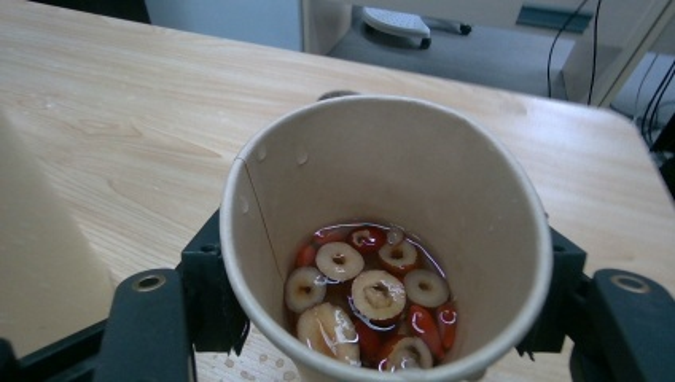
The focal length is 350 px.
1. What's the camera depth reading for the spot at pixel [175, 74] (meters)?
~0.342 m
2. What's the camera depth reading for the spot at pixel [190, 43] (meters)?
~0.391 m
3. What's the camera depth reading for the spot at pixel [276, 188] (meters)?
~0.096 m
